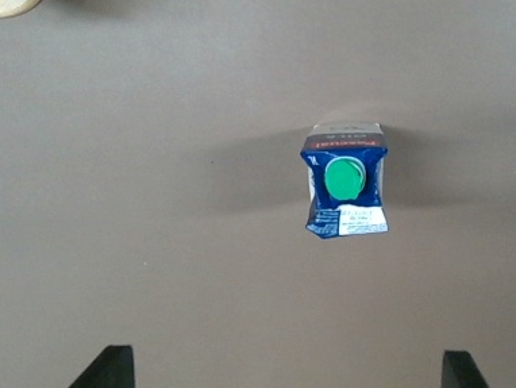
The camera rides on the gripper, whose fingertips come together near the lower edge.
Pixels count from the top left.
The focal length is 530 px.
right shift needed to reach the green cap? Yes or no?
yes
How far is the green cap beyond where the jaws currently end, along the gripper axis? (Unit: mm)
252 mm
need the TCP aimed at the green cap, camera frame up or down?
up
